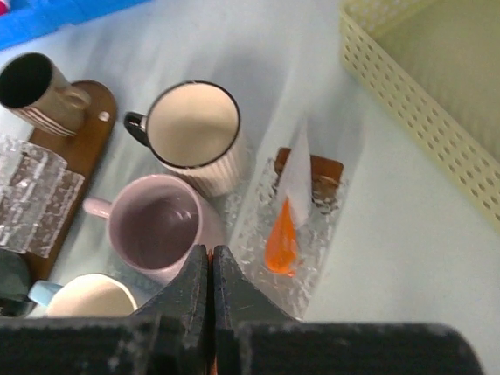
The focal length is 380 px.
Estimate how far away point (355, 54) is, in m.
0.389
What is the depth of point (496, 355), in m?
0.327
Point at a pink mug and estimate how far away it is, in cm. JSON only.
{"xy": [163, 220], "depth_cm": 40.5}
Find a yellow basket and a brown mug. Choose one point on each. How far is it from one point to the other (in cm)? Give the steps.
Yellow basket: pixel (464, 63), depth ≈ 40.1 cm
Brown mug: pixel (22, 80), depth ≈ 39.7 cm
Gap across the image ≈ 47.5 cm
Depth gap = 40.1 - 39.7 = 0.4 cm
Total distance = √(gap across the image² + depth gap²) = √(47.5² + 0.4²) = 47.5 cm
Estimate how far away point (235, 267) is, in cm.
11.8
